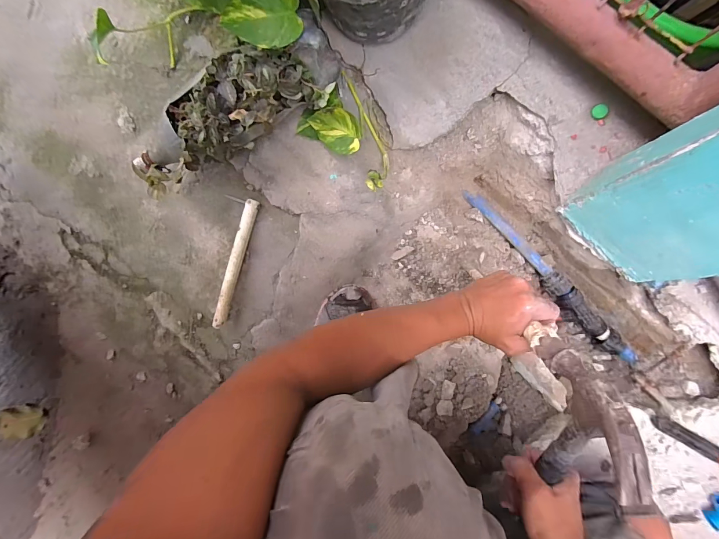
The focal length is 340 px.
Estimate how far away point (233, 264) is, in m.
0.55
